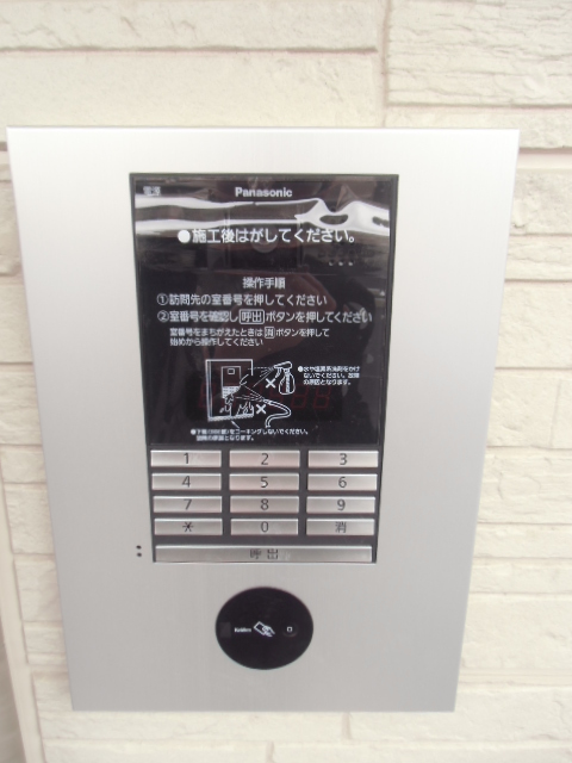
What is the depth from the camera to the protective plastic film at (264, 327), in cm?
28.6
